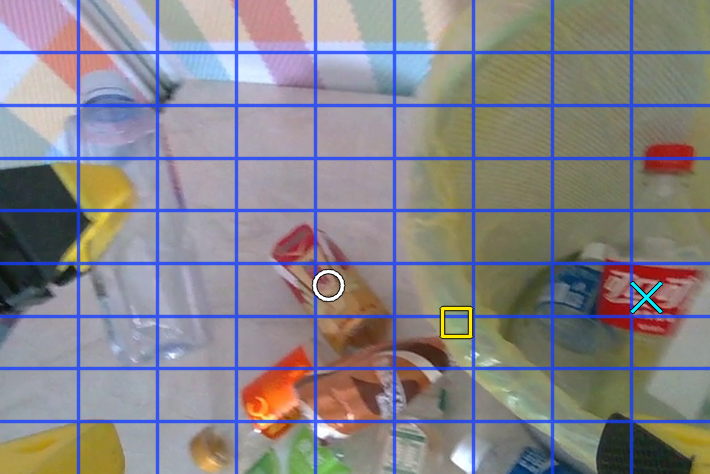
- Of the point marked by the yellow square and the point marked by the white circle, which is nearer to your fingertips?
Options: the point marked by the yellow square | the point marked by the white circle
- the point marked by the yellow square
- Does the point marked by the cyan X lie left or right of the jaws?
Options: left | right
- right
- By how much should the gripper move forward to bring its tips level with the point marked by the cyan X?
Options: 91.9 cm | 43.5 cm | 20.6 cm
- 20.6 cm
